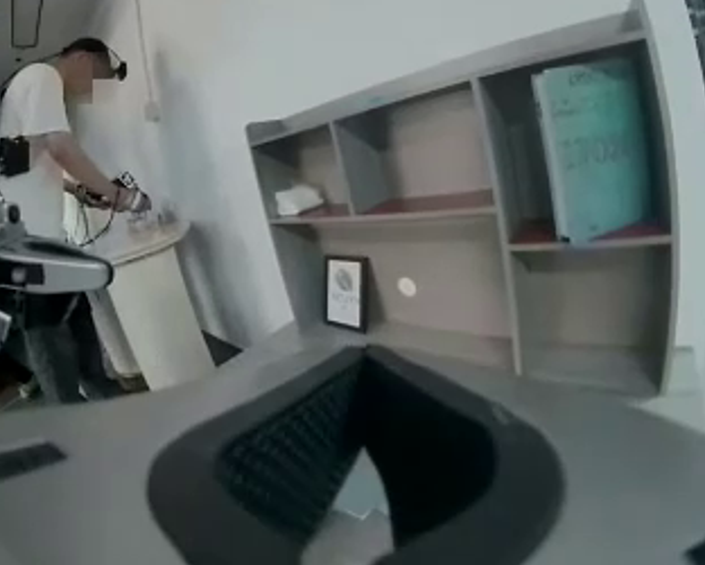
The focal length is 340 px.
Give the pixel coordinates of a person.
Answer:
(62, 195)

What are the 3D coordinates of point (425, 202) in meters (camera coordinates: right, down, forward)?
(0.150, -0.159, 0.669)

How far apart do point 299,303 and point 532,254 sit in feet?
2.13

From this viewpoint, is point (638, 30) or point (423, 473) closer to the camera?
point (423, 473)

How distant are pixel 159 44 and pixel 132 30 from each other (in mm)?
450

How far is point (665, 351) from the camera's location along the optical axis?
0.44 metres

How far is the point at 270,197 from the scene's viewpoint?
897mm

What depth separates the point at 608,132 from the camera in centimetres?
38.4

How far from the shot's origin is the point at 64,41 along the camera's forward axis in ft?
6.73

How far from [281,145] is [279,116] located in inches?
3.67

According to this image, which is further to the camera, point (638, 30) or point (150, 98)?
point (150, 98)

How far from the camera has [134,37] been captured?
1359 mm

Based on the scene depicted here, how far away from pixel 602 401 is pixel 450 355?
32.2cm

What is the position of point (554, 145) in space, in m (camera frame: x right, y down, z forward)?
(0.283, -0.175, 0.399)

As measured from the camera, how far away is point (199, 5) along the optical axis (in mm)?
916

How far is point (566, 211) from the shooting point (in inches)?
17.02

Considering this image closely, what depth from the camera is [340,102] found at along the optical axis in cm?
73.2

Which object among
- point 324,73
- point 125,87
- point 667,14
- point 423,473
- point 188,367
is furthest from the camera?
point 125,87
